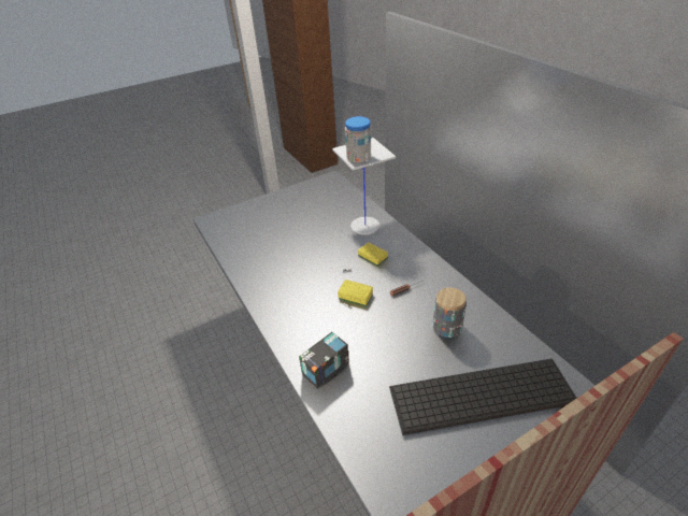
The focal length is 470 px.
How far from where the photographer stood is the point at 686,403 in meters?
1.77

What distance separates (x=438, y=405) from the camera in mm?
1124

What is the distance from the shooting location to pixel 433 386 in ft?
3.83

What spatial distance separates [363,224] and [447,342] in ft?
1.95

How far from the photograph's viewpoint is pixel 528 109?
1.36m

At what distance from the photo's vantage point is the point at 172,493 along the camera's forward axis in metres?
1.61

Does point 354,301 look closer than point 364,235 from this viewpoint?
Yes

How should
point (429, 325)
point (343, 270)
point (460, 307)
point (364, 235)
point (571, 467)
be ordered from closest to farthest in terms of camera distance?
point (571, 467), point (460, 307), point (429, 325), point (343, 270), point (364, 235)

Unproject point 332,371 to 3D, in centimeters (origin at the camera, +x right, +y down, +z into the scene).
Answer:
(-2.9, 29.3, 121.0)

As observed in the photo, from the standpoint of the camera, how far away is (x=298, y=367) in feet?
4.11

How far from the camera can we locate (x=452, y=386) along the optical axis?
1163mm

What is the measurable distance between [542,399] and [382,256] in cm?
64.6

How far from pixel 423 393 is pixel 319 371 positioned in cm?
26.0

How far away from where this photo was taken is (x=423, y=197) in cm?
200.9

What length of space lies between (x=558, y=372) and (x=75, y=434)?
1731 millimetres

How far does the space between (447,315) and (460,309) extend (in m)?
0.04

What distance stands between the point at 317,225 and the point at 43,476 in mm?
1334

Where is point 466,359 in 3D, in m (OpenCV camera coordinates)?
(0.324, 0.270, 1.244)

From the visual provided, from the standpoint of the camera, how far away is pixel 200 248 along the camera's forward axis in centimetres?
264.4

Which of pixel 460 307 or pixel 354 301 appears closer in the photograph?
pixel 460 307

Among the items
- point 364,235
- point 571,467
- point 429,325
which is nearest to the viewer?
point 571,467

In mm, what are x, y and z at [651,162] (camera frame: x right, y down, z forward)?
(729, -225, 1109)

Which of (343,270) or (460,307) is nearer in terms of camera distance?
(460,307)
